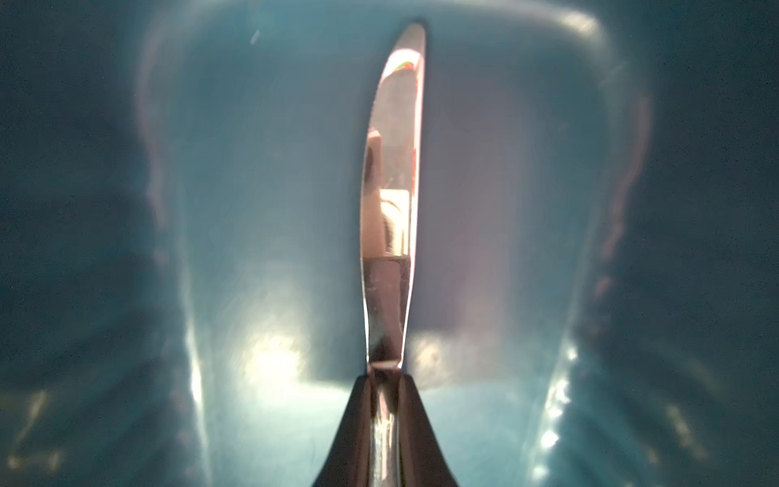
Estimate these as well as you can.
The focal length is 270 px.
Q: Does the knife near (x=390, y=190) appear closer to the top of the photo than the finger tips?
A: Yes.
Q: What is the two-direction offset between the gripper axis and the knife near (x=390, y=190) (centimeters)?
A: Right: 0.3 centimeters; up: 6.3 centimeters.
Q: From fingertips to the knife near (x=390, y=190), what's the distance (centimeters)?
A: Around 6.5 centimeters.
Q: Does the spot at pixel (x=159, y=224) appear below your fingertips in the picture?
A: No.
